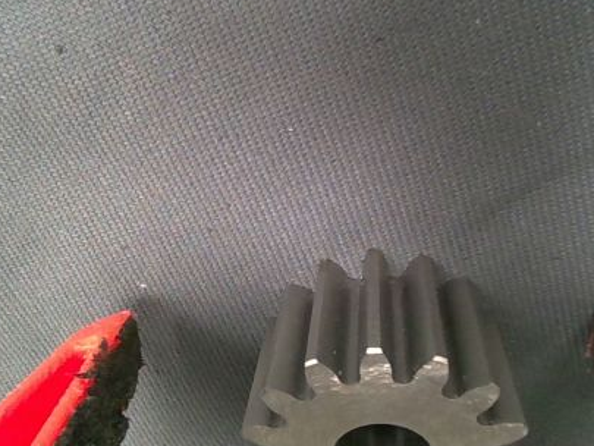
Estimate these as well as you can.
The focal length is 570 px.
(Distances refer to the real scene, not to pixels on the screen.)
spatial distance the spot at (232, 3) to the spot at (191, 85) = 1.3 centimetres
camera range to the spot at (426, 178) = 8.6 centimetres
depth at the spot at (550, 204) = 8.6 centimetres
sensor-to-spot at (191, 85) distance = 8.3 centimetres
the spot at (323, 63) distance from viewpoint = 7.9 centimetres
